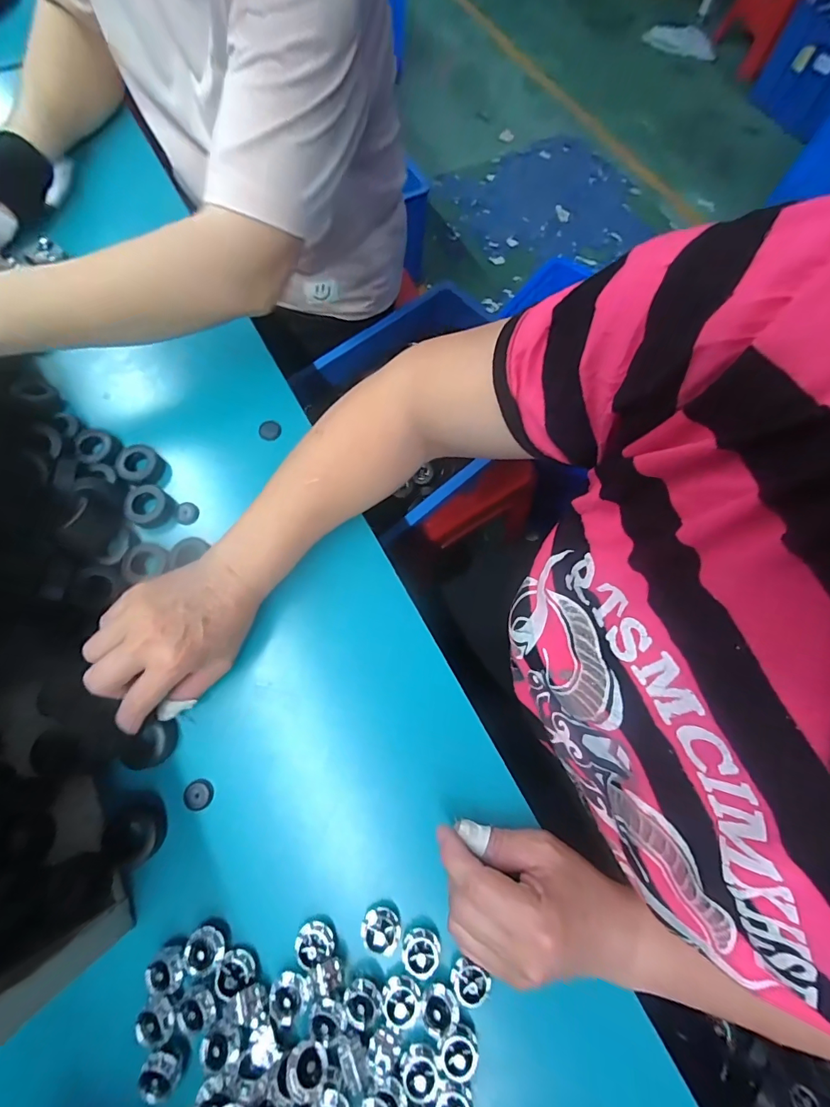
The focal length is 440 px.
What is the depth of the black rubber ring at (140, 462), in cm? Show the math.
Edge pixels: (114, 464), (166, 464)
Real span ≈ 4.7 cm
Span in the image = 166 - 114 = 52 px
Distance from the camera = focal length × real span / span in the image = 440 × 4.7 / 52 = 39.8 cm
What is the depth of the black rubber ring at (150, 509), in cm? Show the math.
Edge pixels: (124, 506), (176, 506)
Real span ≈ 4.6 cm
Span in the image = 176 - 124 = 52 px
Distance from the camera = focal length × real span / span in the image = 440 × 4.6 / 52 = 38.9 cm
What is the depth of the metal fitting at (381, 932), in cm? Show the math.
Edge pixels: (383, 902), (384, 956)
Real span ≈ 3.7 cm
Span in the image = √((384 - 383)² + (956 - 902)²) = 54 px
Distance from the camera = focal length × real span / span in the image = 440 × 3.7 / 54 = 30.1 cm
